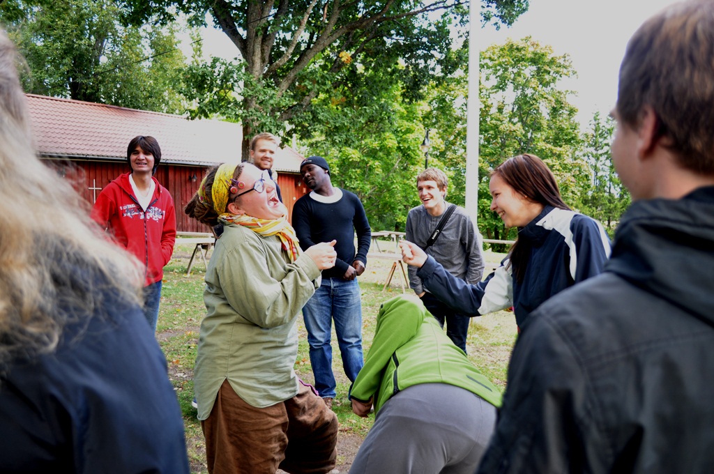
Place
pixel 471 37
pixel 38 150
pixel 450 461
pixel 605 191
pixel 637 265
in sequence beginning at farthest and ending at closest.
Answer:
pixel 605 191 → pixel 471 37 → pixel 450 461 → pixel 38 150 → pixel 637 265

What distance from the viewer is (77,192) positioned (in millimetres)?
1156

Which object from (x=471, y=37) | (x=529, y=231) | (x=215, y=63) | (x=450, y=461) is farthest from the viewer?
(x=215, y=63)

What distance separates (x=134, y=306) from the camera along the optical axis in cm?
107

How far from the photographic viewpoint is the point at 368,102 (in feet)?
49.2

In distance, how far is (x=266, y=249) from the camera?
299 centimetres

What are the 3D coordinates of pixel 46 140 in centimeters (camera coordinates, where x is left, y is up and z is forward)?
(67, 21, 124)

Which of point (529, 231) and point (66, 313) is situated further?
point (529, 231)

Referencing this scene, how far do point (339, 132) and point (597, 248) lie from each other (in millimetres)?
11992

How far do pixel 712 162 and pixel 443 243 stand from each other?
459cm

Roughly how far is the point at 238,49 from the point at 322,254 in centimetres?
1131

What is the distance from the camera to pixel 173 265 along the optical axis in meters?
15.2

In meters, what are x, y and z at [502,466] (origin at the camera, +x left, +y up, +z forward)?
(-0.23, -0.36, 0.89)

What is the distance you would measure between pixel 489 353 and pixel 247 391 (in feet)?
16.4

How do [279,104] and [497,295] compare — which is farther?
[279,104]

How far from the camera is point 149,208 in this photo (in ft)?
16.8

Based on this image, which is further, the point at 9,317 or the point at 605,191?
the point at 605,191

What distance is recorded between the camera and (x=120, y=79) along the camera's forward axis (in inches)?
1265

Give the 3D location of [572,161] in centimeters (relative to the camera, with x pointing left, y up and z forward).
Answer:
(-1202, 423, 3200)

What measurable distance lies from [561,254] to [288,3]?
38.4ft

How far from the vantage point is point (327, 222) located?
5.21m

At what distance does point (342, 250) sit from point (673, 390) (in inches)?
175

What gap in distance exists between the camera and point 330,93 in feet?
45.5
